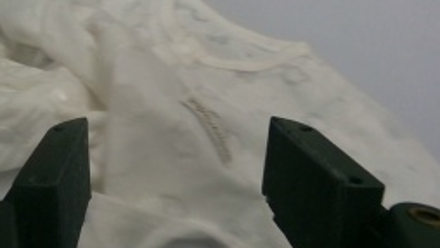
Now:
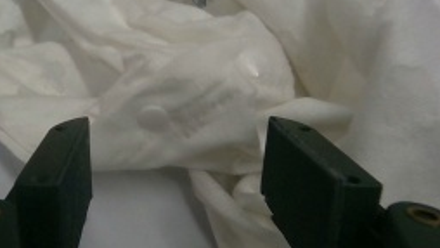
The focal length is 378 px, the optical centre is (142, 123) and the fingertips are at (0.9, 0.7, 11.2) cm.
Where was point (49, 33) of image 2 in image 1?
out of view
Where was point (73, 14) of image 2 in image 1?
out of view
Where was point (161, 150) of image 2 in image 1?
[14, 154]
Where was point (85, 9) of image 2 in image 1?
out of view
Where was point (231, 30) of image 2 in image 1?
[51, 78]
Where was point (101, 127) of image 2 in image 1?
out of view
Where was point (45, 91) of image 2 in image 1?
out of view
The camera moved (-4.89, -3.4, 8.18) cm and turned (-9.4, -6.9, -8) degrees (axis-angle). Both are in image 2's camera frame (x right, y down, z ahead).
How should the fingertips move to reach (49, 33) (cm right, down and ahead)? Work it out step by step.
Same point in image 1: out of view, so can't triangulate
Depth by eye ~ 16.7 cm
Right of the camera = (x - centre x) * depth / focal length = (49 - 142) * 16.7 / 378 = -4.1 cm
Down from the camera = (y - centre y) * depth / focal length = (33 - 123) * 16.7 / 378 = -4.0 cm
Offset = (right, down, depth) - fingertips = (-4.1, -4.0, 16.7) - (0.9, 0.7, 11.2) = (-5.0, -4.7, 5.5) cm
Between the fingers? no
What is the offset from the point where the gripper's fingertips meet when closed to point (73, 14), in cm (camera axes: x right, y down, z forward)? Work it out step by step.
Same point in image 1: out of view, so can't triangulate
Depth by eye ~ 14.2 cm
Right of the camera = (x - centre x) * depth / focal length = (73 - 142) * 14.2 / 378 = -2.6 cm
Down from the camera = (y - centre y) * depth / focal length = (14 - 123) * 14.2 / 378 = -4.1 cm
Offset = (right, down, depth) - fingertips = (-2.6, -4.1, 14.2) - (0.9, 0.7, 11.2) = (-3.5, -4.8, 3.0) cm
Between the fingers? no
